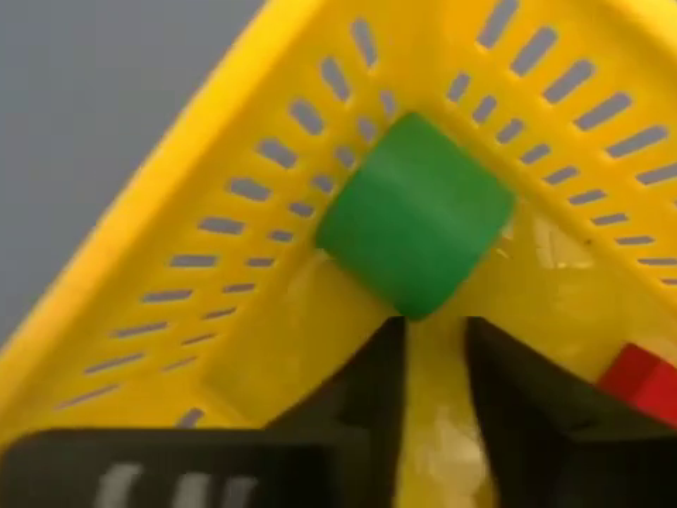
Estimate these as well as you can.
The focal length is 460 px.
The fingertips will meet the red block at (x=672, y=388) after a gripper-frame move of 6 centimeters right, 1 centimeter down and 0 centimeters back.
